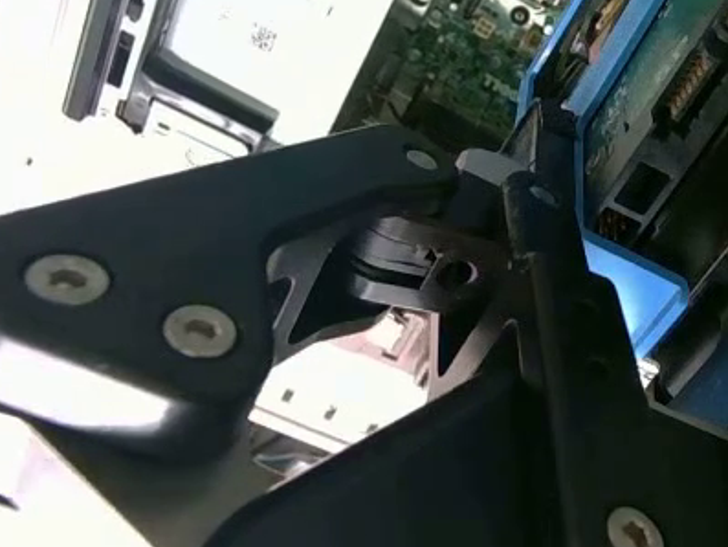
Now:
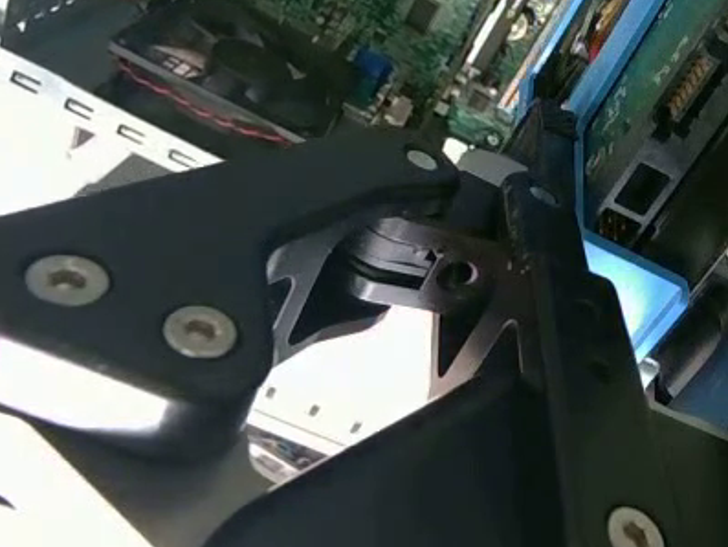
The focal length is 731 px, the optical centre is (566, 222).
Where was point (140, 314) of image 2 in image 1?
on the gripper
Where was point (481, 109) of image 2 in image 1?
hidden
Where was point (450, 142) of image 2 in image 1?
hidden
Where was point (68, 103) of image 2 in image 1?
hidden
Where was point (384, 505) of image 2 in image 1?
on the gripper
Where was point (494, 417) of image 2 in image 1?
on the gripper
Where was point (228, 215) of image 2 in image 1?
on the gripper
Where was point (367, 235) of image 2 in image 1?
on the gripper
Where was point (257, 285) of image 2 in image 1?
on the gripper
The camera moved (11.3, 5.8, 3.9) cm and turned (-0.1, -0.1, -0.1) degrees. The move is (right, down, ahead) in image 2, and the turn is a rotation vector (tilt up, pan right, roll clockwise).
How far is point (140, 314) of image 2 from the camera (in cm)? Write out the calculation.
In image 1: it moves with the camera, so can't triangulate
Depth by eye ≈ 6.6 cm
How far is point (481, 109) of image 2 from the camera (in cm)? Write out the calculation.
In image 1: hidden, so can't triangulate
Depth by eye ≈ 46.5 cm
